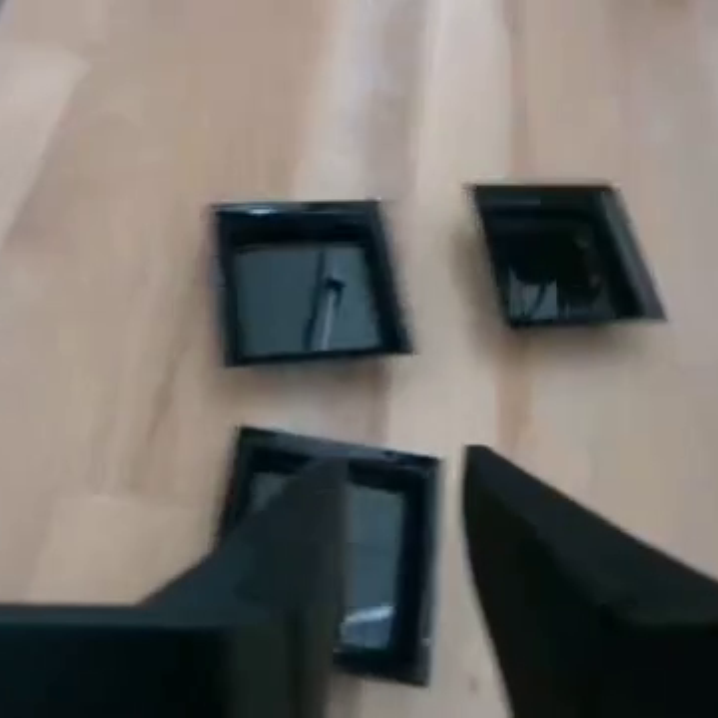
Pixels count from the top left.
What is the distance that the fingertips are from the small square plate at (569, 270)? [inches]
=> It's 6.3 inches.
